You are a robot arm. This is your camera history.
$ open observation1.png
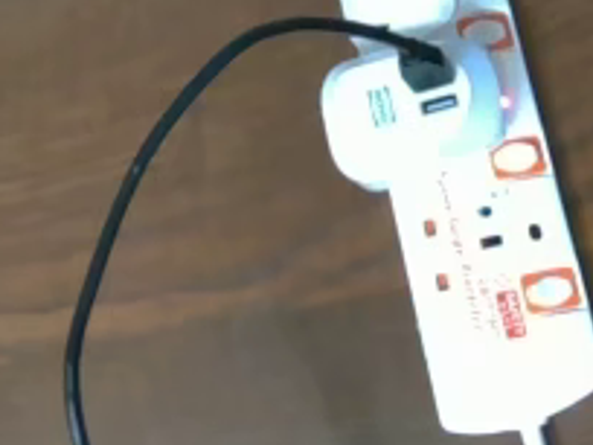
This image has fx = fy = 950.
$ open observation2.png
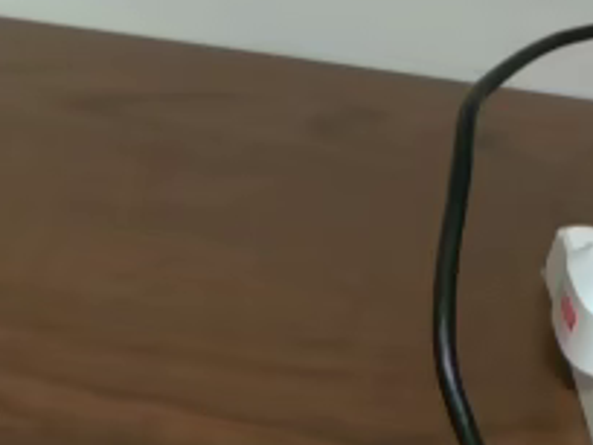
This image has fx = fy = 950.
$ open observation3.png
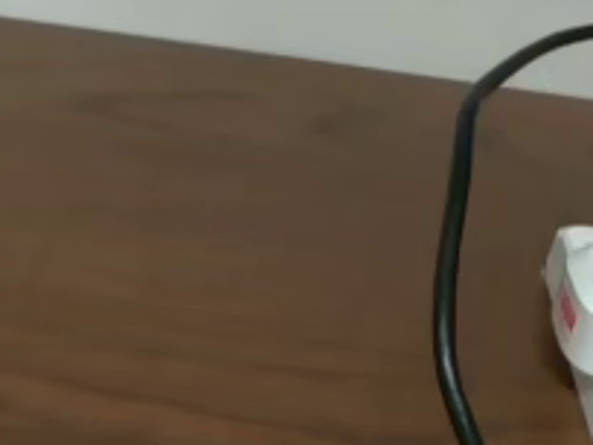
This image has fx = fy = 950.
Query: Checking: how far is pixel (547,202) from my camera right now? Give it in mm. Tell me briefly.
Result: Somewhere near 494mm.
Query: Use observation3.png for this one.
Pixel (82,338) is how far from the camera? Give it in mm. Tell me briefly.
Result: The depth is 366mm.
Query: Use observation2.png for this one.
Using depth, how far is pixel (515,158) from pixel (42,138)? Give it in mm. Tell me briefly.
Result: Estimated: 260mm.
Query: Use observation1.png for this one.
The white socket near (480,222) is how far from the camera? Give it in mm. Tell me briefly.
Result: It's roughly 377mm from the lens.
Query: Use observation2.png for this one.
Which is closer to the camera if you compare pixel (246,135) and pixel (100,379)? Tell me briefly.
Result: Pixel (100,379) sits closer.
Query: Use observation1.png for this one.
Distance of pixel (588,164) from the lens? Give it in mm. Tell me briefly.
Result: It's about 395mm away.
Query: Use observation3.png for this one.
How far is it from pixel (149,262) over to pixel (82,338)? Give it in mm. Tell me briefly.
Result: It's about 56mm.
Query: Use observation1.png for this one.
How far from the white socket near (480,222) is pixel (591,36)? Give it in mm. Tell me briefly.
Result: Somewhere around 98mm.
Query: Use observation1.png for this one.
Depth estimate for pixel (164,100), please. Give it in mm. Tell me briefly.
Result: It's roughly 454mm from the lens.
